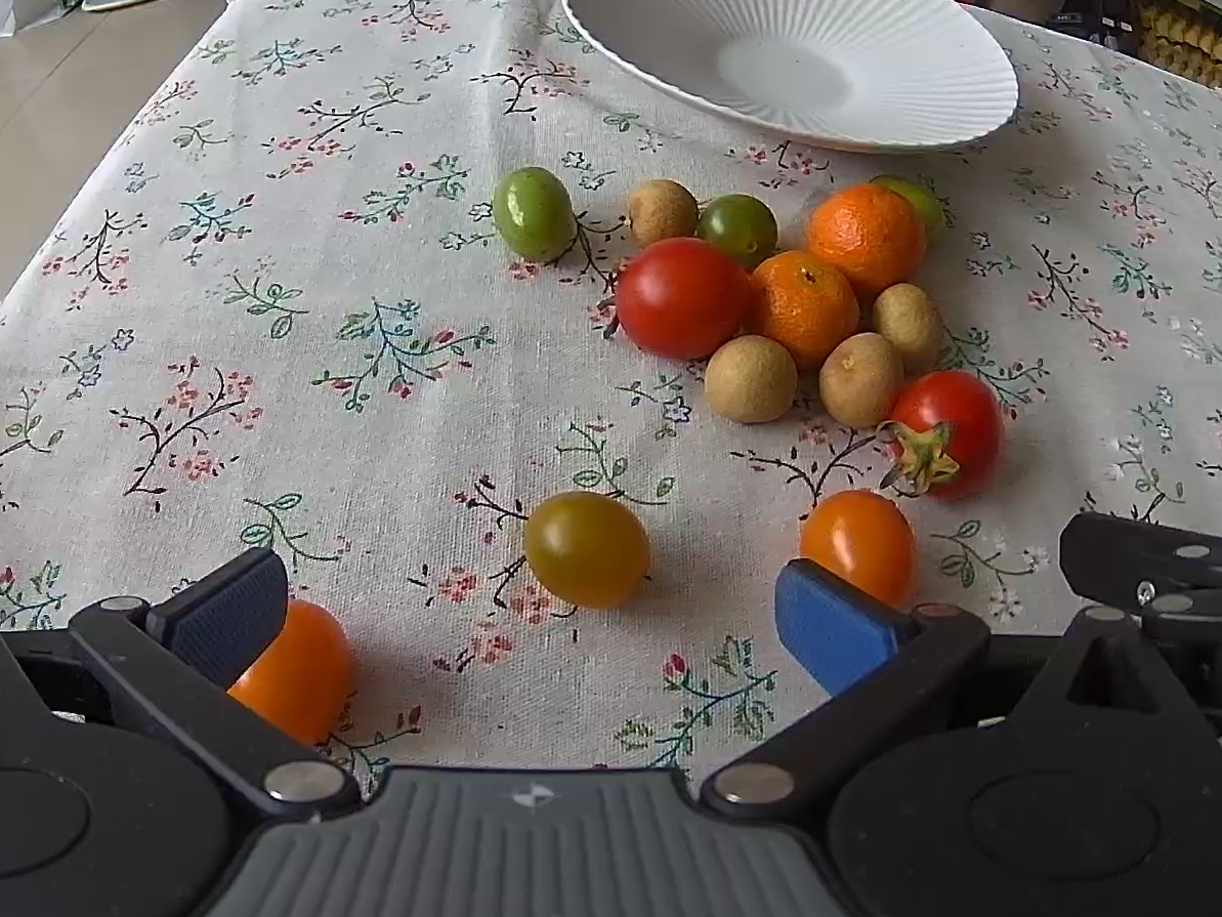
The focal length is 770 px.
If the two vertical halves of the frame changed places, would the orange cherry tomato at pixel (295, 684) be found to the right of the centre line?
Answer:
yes
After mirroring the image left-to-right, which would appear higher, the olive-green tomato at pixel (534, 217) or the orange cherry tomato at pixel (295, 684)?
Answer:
the olive-green tomato
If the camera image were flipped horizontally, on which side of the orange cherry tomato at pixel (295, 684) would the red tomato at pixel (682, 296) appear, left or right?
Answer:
left
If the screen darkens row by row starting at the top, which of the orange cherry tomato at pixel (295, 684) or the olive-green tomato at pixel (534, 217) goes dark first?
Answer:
the olive-green tomato
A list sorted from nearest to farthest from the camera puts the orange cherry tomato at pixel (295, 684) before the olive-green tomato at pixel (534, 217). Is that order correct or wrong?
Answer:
correct
